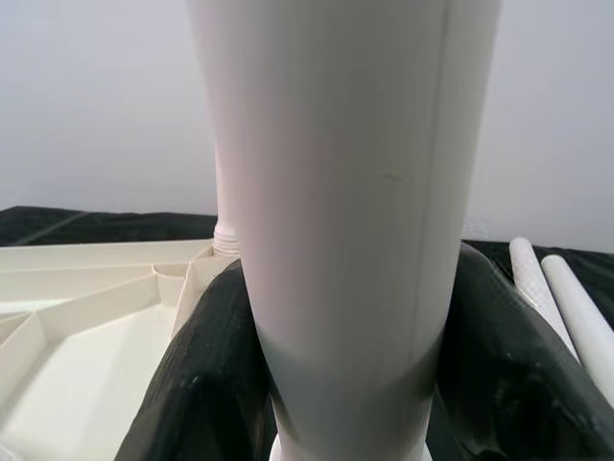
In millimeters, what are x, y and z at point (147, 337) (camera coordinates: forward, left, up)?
(317, 132, -91)

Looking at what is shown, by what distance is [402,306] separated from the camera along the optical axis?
56mm

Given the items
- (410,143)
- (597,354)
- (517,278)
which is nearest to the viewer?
(410,143)

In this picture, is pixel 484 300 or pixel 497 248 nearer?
pixel 484 300

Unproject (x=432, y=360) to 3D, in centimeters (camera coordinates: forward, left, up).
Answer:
(6.6, -2.1, -2.3)

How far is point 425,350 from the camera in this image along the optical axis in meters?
0.063

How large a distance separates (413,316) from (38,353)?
0.335 metres

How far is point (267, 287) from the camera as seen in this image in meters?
0.058

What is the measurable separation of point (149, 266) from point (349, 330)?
1.207 ft

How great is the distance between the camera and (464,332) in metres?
0.062

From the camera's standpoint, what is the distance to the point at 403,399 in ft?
0.216

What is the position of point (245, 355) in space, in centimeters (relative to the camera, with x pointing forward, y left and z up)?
(6.0, 1.0, -2.0)

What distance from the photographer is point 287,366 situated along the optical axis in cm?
6.4

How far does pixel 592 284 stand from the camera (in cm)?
45.8

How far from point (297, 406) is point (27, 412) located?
0.863ft

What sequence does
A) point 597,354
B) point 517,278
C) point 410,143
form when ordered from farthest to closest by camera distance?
point 517,278 → point 597,354 → point 410,143

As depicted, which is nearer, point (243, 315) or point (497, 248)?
point (243, 315)

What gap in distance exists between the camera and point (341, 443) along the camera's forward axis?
2.74 inches

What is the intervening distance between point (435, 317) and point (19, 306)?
39.7cm

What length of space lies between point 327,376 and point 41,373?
299mm

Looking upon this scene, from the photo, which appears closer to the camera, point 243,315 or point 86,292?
point 243,315

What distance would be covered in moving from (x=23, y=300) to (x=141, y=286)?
0.108 metres

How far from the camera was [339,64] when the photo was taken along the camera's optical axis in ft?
0.161
